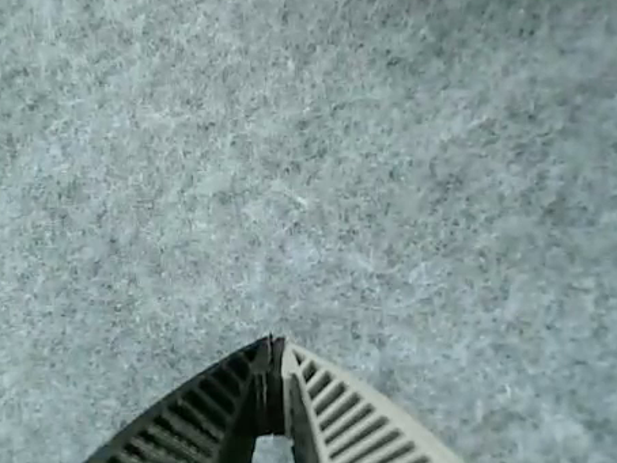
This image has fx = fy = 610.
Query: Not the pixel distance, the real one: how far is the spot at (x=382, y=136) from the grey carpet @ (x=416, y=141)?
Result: 0.3 inches
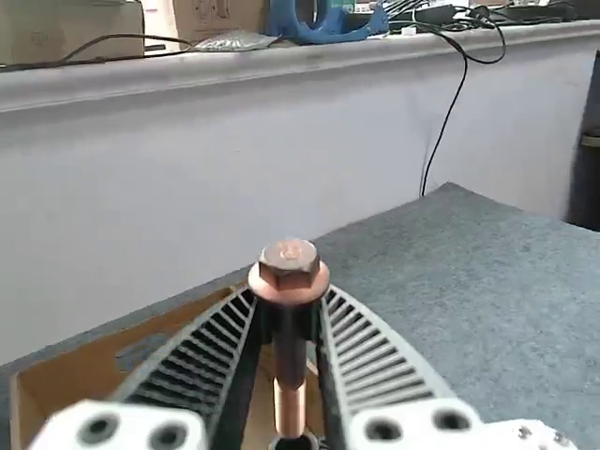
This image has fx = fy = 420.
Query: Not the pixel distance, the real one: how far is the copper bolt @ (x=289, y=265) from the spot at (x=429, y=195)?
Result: 27.7 inches
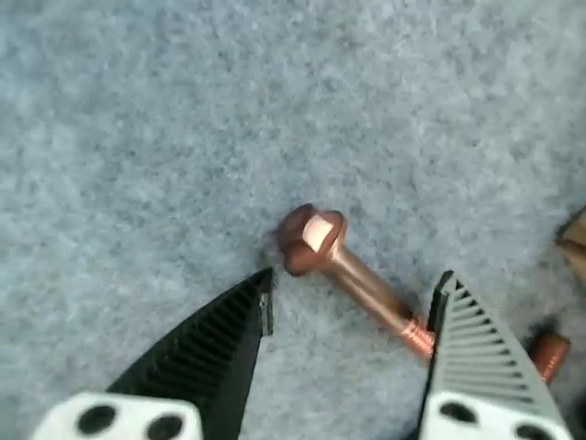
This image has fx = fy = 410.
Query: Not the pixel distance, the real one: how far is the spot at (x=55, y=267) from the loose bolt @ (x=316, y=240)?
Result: 2.7 inches
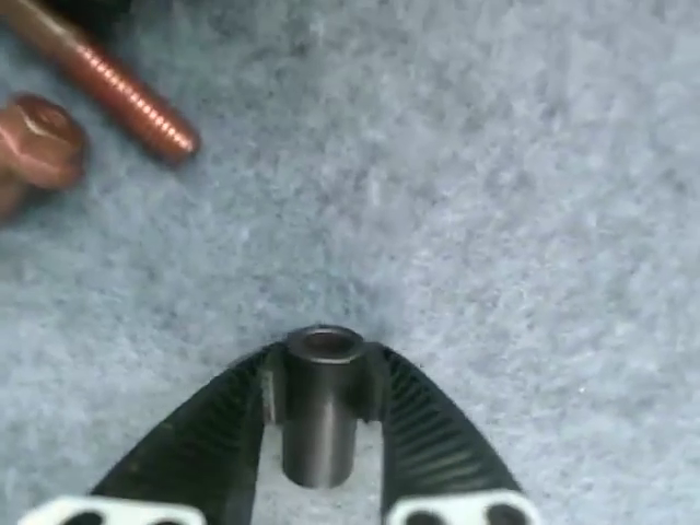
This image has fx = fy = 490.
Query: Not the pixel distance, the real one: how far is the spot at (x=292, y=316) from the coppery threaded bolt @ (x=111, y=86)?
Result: 2.6 inches
